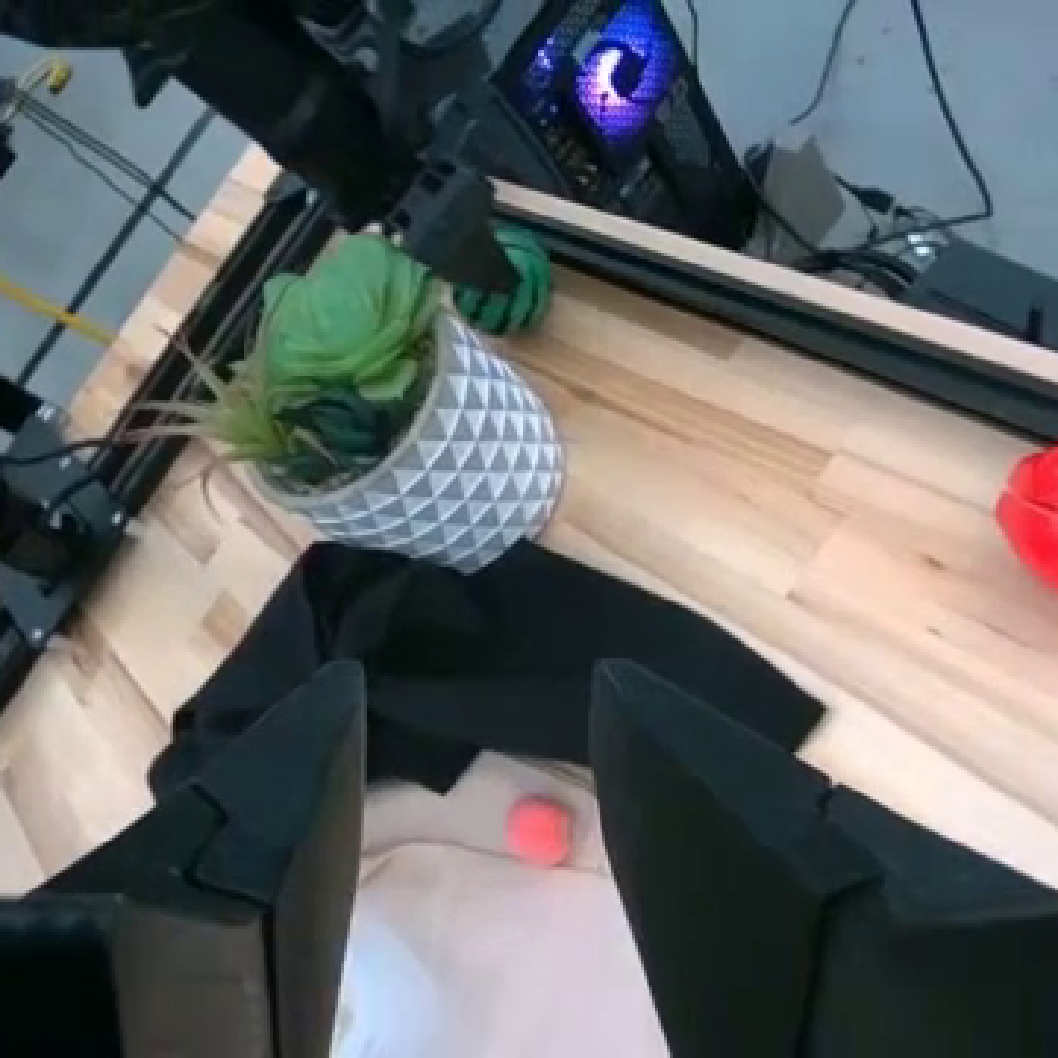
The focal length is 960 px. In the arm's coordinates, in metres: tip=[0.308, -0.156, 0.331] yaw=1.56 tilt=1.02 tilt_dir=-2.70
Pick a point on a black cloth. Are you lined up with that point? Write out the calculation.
Black cloth: pixel (483, 645)
Going straight down, the gripper lands at: (970, 948)
Offset right in the image ≈ -0.177 m
Offset up in the image ≈ 0.149 m
Image right, in the arm's axes = (cos(yaw), sin(yaw)) = (cos(1.56), sin(1.56)) = (0.011, 1.000)
Image up, in the arm's axes = (-sin(yaw), cos(yaw)) = (-1.000, 0.011)
Move = offset right × image right + offset up × image up = -0.177 × (0.011, 1.000) + 0.149 × (-1.000, 0.011) = (-0.151, -0.175) m
Target = tip + move = (0.308, -0.156) + (-0.151, -0.175) = (0.157, -0.331) m
Distance to move = √((-0.151)² + (-0.175)²) = 0.231 m
Lined up (within 0.02 m)? 0.231 ≥ 0.02, so no
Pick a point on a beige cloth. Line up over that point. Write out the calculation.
Beige cloth: pixel (489, 968)
Going straight down, the gripper lands at: (970, 948)
Offset right in the image ≈ -0.201 m
Offset up in the image ≈ 0.003 m
Image right, in the arm's axes = (cos(yaw), sin(yaw)) = (cos(1.56), sin(1.56)) = (0.011, 1.000)
Image up, in the arm's axes = (-sin(yaw), cos(yaw)) = (-1.000, 0.011)
Move = offset right × image right + offset up × image up = -0.201 × (0.011, 1.000) + 0.003 × (-1.000, 0.011) = (-0.005, -0.201) m
Target = tip + move = (0.308, -0.156) + (-0.005, -0.201) = (0.303, -0.357) m
Distance to move = √((-0.005)² + (-0.201)²) = 0.201 m
Lined up before moving (within 0.02 m)? 0.201 ≥ 0.02, so no
